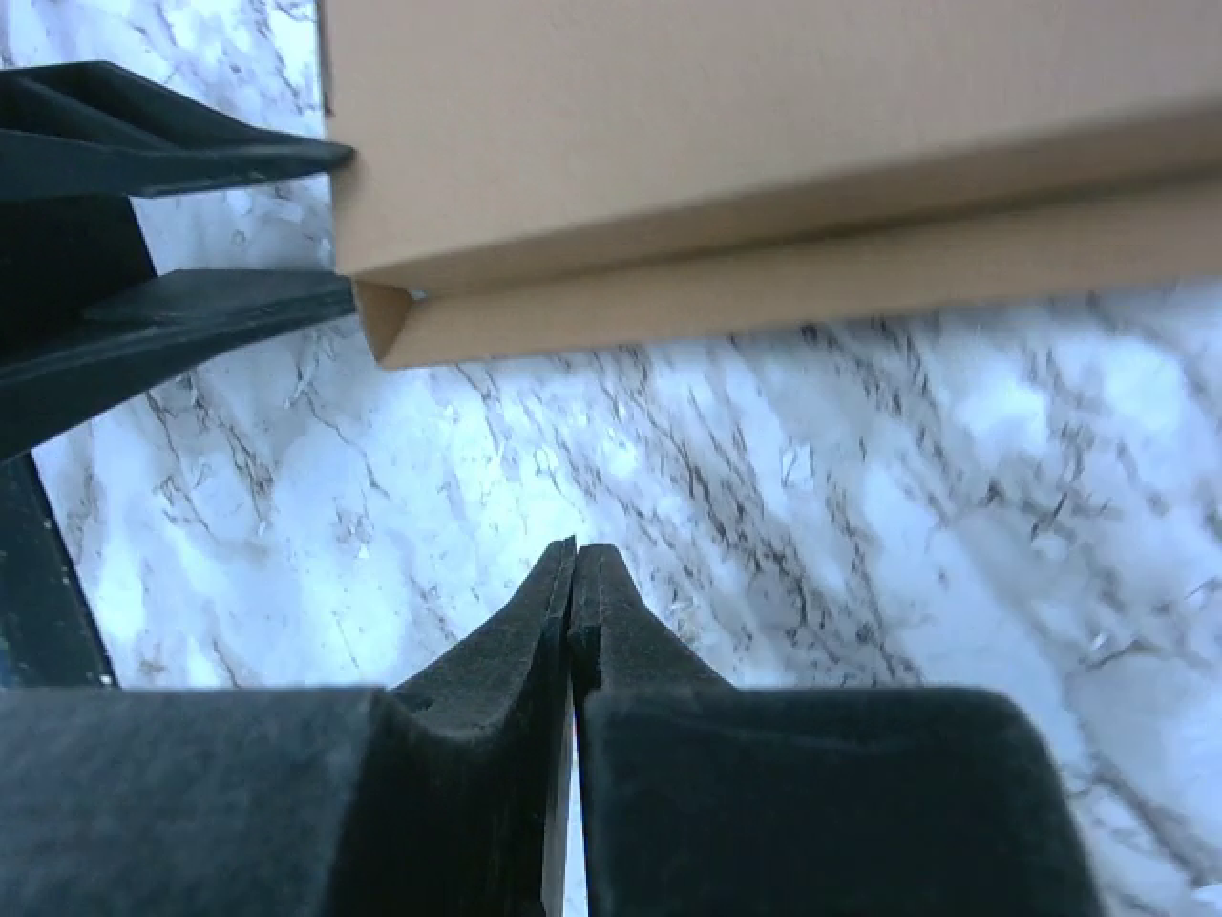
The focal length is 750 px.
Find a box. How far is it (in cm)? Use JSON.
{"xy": [566, 153], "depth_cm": 16.1}
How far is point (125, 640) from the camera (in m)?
0.289
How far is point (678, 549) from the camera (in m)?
0.195
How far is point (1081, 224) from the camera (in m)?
0.148
